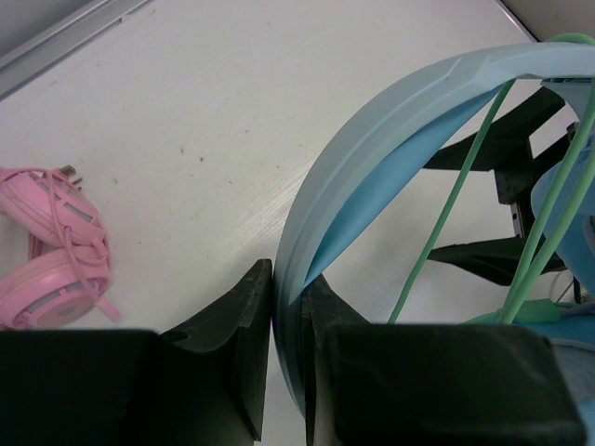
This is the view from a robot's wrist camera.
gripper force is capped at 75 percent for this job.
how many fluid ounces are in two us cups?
there are 16 us fluid ounces in two us cups.
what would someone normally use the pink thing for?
it's normally worn over the ears to listen to music or other audio.
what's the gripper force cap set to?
the gripper force is capped at 75 percent.
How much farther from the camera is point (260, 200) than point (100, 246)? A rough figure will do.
4 inches
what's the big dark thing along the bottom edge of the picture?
the robot's black gripper
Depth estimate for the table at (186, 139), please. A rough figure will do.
18 inches
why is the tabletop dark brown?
it isn't dark brown, the tabletop is a pale off-white.
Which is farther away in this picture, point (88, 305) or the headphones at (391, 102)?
Point (88, 305)
